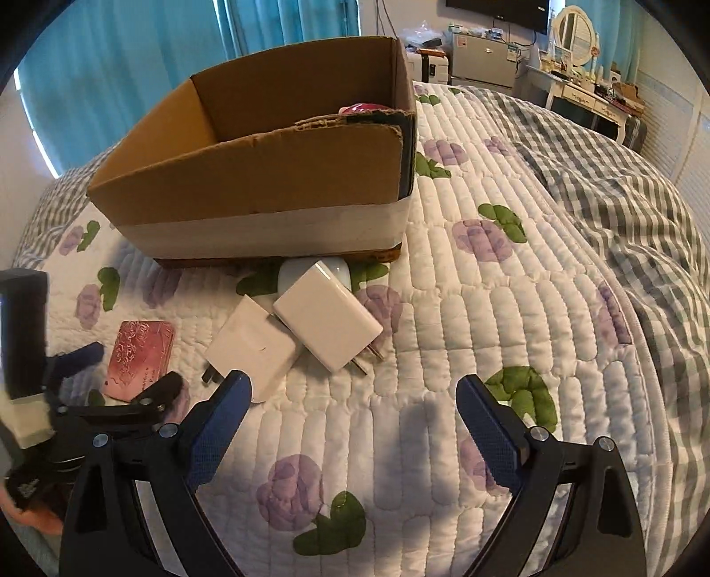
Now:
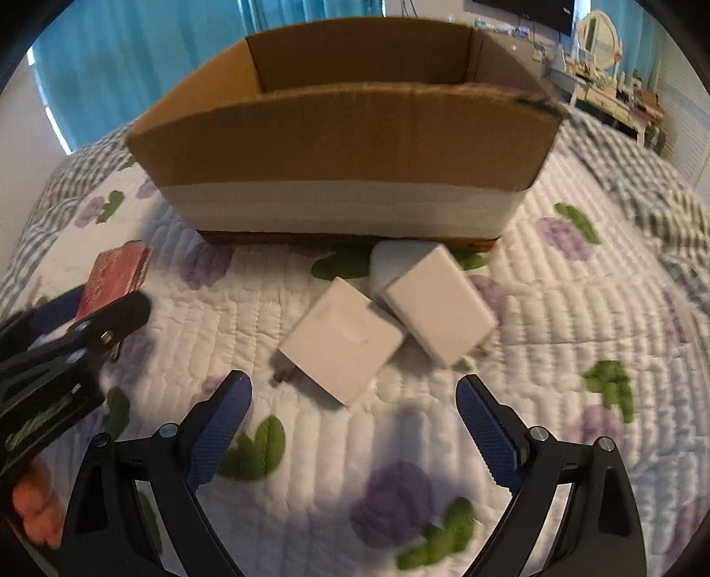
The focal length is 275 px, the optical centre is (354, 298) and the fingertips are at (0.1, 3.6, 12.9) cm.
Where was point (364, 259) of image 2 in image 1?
[278, 277]
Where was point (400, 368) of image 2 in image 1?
[305, 372]
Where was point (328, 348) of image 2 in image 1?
[237, 354]
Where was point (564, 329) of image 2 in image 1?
[461, 335]
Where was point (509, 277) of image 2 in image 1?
[408, 285]
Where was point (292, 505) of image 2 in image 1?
[215, 486]
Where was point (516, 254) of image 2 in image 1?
[420, 261]
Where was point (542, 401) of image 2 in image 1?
[435, 407]
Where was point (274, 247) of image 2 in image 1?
[210, 269]
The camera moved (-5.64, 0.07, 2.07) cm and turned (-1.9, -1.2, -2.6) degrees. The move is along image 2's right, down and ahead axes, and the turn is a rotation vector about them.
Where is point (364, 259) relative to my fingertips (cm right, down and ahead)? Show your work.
In image 1: (278, 277)
Lens distortion: small
Without the rotation = (278, 277) rotated by (1.9, 1.2, 2.6) degrees = (285, 265)
Shift in x = 285 - 364 = -79 px
Pixels from centre = 285 - 354 = -69 px
Depth = (focal length · move right - pixels from centre · move ahead) / shift = (275 · (-5.64) - (-69) · 2.07) / (-79) = (-1551 - (-142.83)) / (-79) = -1408.17 / (-79) = 17.8 cm
Right of the camera = (x - centre x) · depth / focal length = (364 - 354) · 17.8 / 275 = 0.6 cm
Down from the camera = (y - centre y) · depth / focal length = (259 - 298) · 17.8 / 275 = -2.5 cm
Offset = (right, down, depth) - fingertips = (0.6, -2.5, 17.8) - (0.1, 3.6, 12.9) = (0.5, -6.1, 4.9) cm
Would the fingertips close on that exact spot? no
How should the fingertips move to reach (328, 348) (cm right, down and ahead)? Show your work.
In image 1: (237, 354)
Lens distortion: too large to triangulate
Depth by eye ≈ 13.7 cm
Right of the camera = (x - centre x) · depth / focal length = (328 - 354) · 13.7 / 275 = -1.3 cm
Down from the camera = (y - centre y) · depth / focal length = (348 - 298) · 13.7 / 275 = 2.5 cm
Offset = (right, down, depth) - fingertips = (-1.3, 2.5, 13.7) - (0.1, 3.6, 12.9) = (-1.4, -1.1, 0.8) cm
Would the fingertips close on that exact spot? maybe
